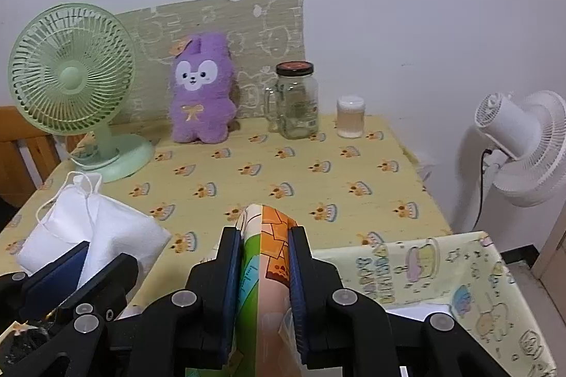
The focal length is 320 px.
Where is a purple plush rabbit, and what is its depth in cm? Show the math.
Location: (202, 108)
Edges: (171, 87), (230, 87)
Size in pixels = 230 - 171 = 59 px
Physical size ~ 12.0 cm
Depth = focal length * physical size / size in pixels = 320 * 12.0 / 59 = 65.1 cm
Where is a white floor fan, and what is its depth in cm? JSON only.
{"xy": [535, 134], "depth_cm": 51.5}
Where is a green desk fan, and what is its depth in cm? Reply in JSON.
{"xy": [71, 59], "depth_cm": 39.9}
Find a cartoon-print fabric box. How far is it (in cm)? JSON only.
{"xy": [463, 273], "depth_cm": 23.9}
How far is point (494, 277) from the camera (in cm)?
19.5
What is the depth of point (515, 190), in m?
0.54
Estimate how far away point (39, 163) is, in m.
0.78
